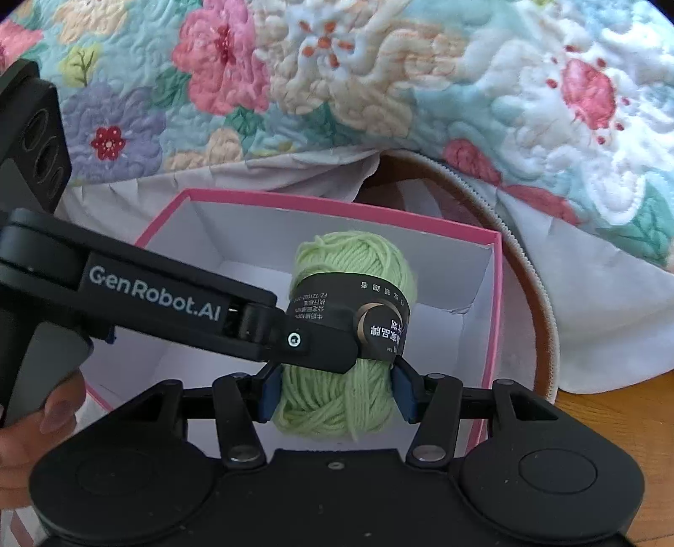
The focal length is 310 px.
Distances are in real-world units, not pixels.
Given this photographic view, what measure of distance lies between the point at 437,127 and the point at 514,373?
8.08 inches

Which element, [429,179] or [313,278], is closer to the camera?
[313,278]

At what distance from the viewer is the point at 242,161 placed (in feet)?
0.971

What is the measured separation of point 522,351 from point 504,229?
109mm

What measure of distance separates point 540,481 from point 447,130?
0.185 meters

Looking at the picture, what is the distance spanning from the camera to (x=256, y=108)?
24.8cm

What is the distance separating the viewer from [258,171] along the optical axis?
302mm

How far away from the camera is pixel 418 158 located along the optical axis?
0.703ft

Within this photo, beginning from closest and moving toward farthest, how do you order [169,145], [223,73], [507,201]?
[507,201] → [223,73] → [169,145]

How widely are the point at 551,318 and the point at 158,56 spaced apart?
444 mm

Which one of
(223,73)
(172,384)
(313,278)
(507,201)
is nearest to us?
(172,384)

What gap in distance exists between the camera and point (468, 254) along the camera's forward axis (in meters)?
0.207

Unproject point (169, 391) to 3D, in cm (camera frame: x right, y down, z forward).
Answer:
(-4.8, 2.9, 7.7)

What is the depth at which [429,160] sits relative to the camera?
20.6 centimetres

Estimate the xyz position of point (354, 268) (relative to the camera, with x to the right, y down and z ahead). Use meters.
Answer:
(0.009, -0.011, 0.150)

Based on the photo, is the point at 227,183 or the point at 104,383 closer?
the point at 104,383

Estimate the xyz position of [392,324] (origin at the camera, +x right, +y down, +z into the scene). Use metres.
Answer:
(0.024, 0.014, 0.135)

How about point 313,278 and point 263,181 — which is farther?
point 263,181

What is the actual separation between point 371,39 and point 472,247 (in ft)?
0.488

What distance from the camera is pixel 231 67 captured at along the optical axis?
0.224 metres

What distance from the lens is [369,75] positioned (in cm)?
15.4

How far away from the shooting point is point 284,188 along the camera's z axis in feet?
1.072

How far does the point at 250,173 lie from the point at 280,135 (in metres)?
0.058
